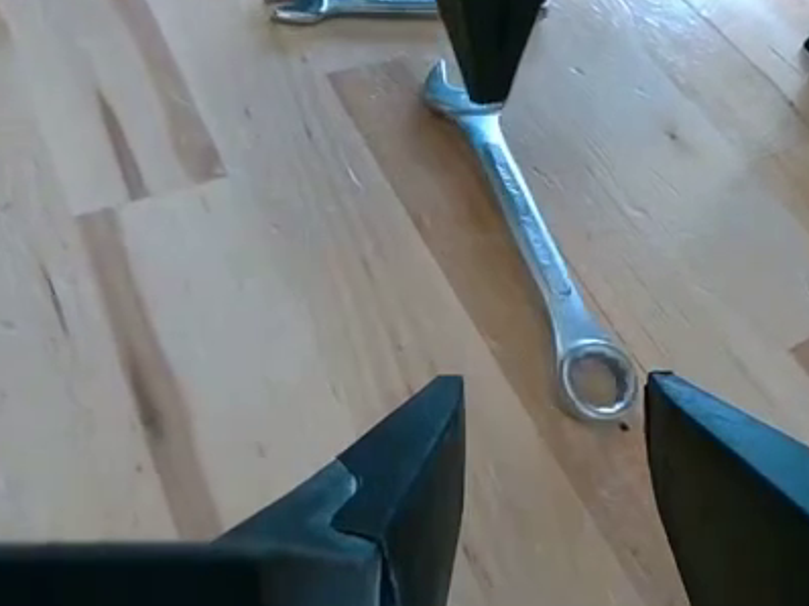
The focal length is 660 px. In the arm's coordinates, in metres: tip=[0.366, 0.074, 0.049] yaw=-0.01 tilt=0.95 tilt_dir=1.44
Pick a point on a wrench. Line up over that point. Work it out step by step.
Wrench: pixel (582, 340)
Spot straight below the gripper: (497, 501)
Error right in the picture ≈ 0.025 m
Error up in the picture ≈ 0.047 m
Picture right, in the arm's axes = (cos(yaw), sin(yaw)) = (cos(-0.01), sin(-0.01)) = (1.000, -0.010)
Picture up, in the arm's axes = (-sin(yaw), cos(yaw)) = (0.010, 1.000)
Move = error right * picture right + error up * picture up = 0.025 * (1.000, -0.010) + 0.047 * (0.010, 1.000) = (0.025, 0.047) m
Target = tip + move = (0.366, 0.074) + (0.025, 0.047) = (0.391, 0.121) m
Distance to move = sqrt(0.025^2 + 0.047^2) = 0.053 m
Lined up before the move (within 0.02 m)? 0.053 >= 0.02, so no
